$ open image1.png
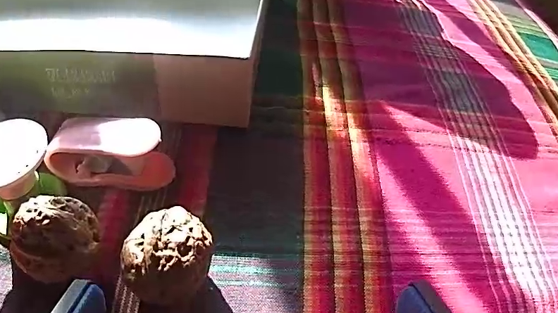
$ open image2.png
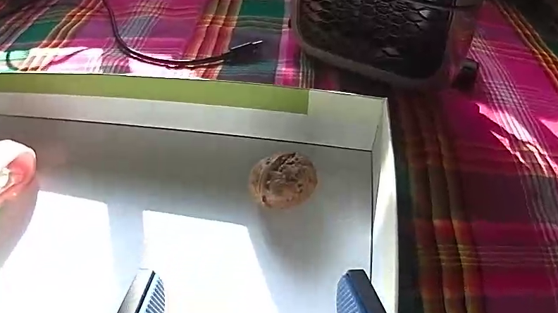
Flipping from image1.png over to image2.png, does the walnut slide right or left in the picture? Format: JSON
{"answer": "right"}
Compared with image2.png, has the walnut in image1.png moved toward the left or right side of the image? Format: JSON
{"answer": "left"}
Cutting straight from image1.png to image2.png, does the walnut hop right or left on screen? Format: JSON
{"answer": "right"}
